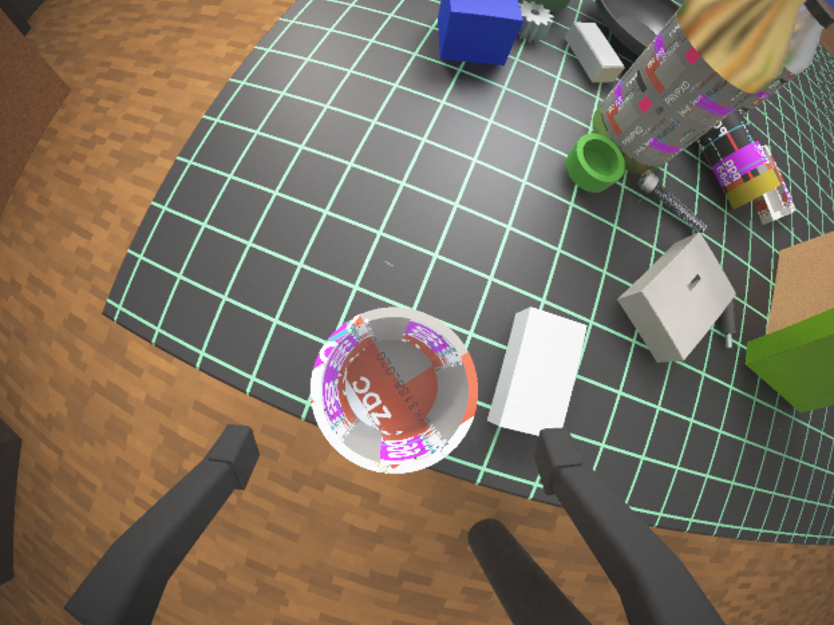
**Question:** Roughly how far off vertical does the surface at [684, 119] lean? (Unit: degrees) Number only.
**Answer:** 0

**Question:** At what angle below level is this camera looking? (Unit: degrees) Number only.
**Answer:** 81

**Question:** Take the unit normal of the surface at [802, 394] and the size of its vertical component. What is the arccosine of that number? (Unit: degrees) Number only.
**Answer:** 78

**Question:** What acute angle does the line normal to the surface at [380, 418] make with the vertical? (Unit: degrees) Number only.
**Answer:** 0

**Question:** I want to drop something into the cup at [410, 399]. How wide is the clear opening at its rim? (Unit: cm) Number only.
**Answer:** 6.1

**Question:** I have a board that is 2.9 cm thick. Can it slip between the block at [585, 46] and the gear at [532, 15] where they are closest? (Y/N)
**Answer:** N

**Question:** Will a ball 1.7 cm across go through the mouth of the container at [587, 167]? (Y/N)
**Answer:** Y

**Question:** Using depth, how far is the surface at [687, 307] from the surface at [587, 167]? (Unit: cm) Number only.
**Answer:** 11.1

